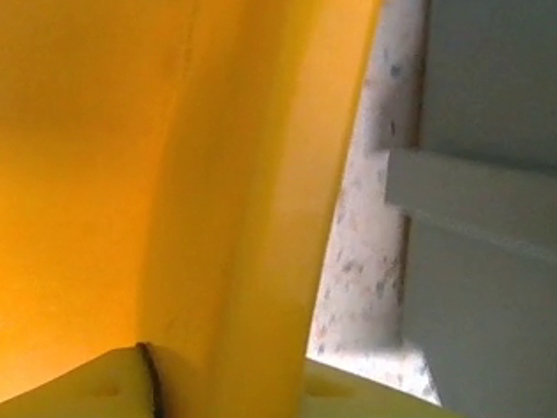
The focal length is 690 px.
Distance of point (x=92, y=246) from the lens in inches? Looking through the camera, point (x=92, y=246) is about 5.2 in away.
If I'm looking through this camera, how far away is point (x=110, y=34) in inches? Relative to the camera, point (x=110, y=34) sits at a depth of 4.9 in.
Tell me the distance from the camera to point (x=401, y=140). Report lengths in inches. The image puts point (x=401, y=140) at a depth of 7.3 in.
